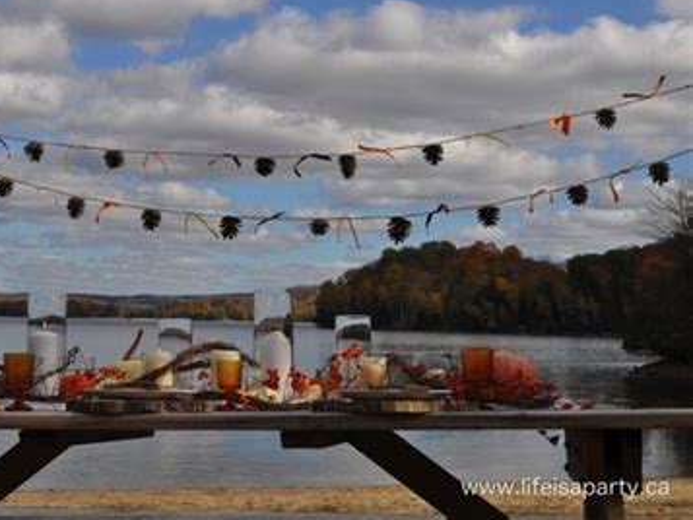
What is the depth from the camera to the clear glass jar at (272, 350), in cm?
393.8
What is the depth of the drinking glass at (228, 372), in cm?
382.8
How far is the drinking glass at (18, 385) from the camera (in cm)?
393.0
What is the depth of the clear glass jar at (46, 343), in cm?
400.0
